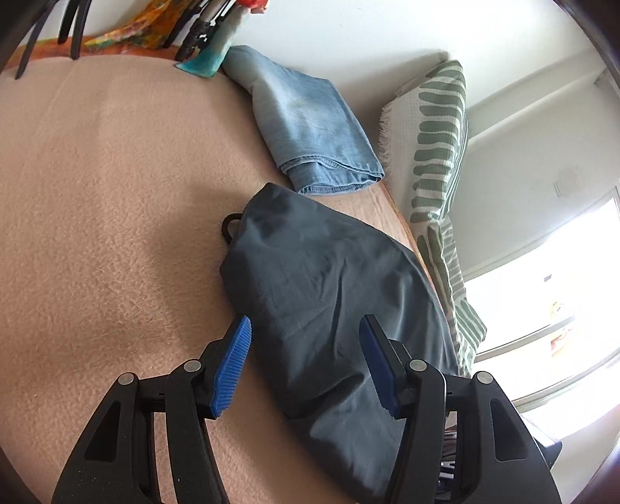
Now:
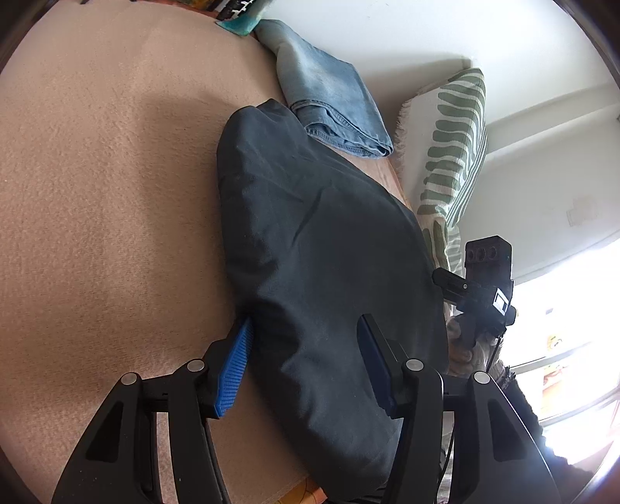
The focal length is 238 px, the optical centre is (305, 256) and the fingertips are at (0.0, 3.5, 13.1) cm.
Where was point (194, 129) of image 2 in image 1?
[192, 255]
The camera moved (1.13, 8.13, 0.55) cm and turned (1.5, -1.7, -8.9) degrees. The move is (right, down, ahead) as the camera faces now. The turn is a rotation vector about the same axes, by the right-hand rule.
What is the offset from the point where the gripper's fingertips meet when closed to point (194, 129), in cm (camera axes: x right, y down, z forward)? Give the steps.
Match in image 1: (192, 255)
Lens distortion: too large to triangulate
Depth ~ 13.6 cm
Right of the camera ~ -7.8 cm
Down from the camera ~ -8.9 cm
From the fingertips = (right, down, depth) - fingertips = (-7.8, -8.9, 13.6) - (0.0, 3.5, 13.1) = (-7.8, -12.4, 0.5) cm
Is that point where the fingertips would close? no
